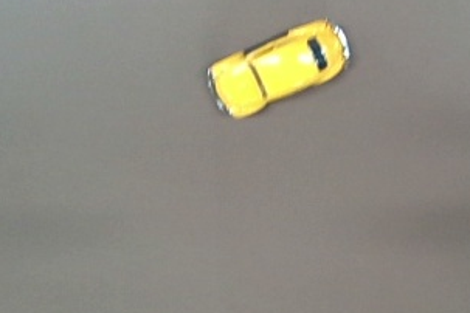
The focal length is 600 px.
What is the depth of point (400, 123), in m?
0.503
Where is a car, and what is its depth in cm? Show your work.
Pixel: (304, 58)
Endpoints: (214, 96), (346, 38)
Apparent size = sqrt((346 - 214)**2 + (96 - 38)**2) = 144 px
Physical size ~ 11.4 cm
Depth = focal length * physical size / apparent size = 600 * 11.4 / 144 = 47.5 cm
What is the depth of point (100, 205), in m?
0.518
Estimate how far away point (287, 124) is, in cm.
50.3
